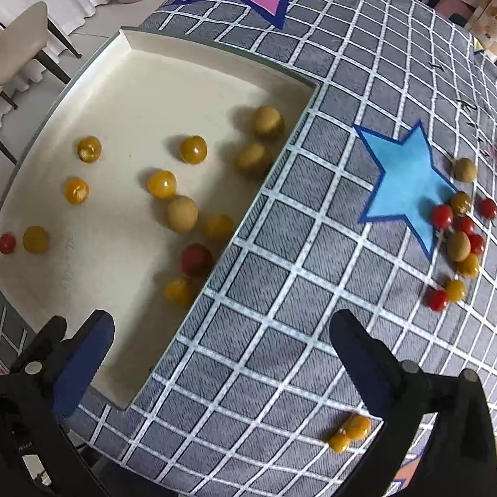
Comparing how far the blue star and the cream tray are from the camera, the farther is the cream tray.
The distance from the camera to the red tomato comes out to 16.9 centimetres.
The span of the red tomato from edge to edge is 2.2 centimetres.
